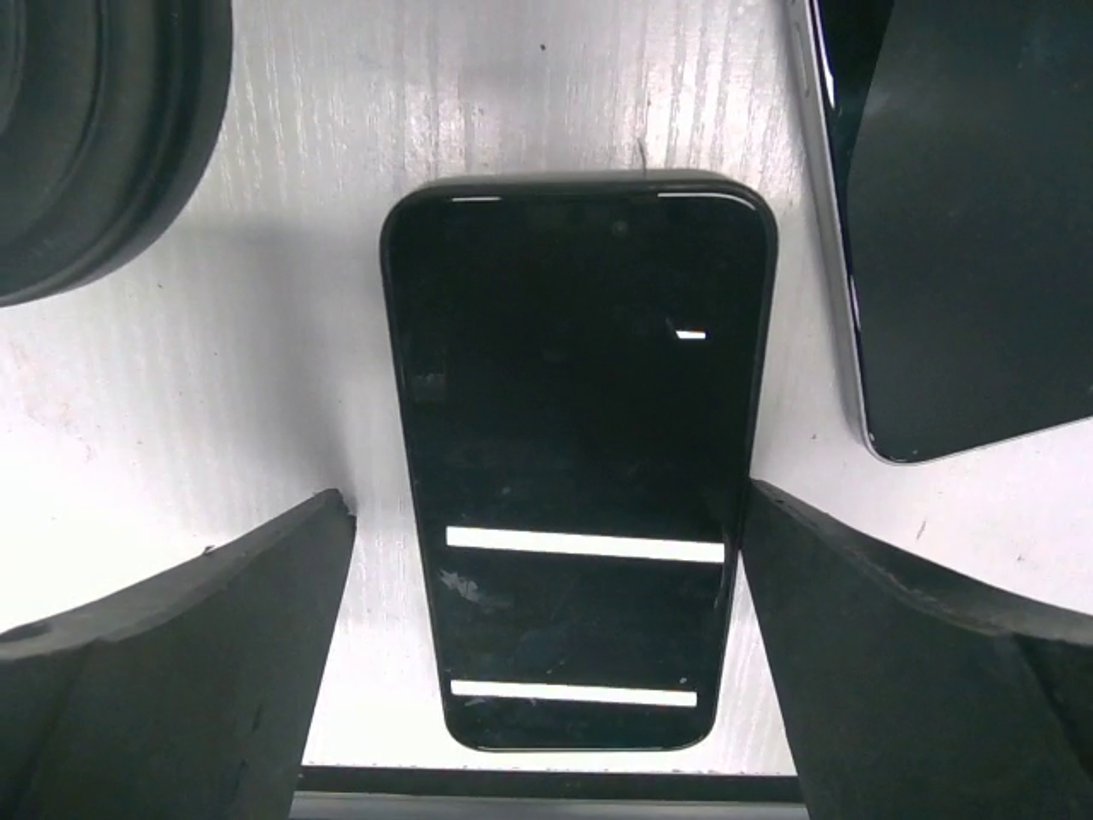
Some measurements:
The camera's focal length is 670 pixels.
### How wide is the black phone located at (x=578, y=462) from the gripper's point of view?
[a] 11.3 inches
[b] 2.9 inches
[c] 5.7 inches
[b] 2.9 inches

### Which one is more distant from the lens: the silver-edged phone located at (x=957, y=222) or the table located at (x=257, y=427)?
[a] the silver-edged phone
[b] the table
[b] the table

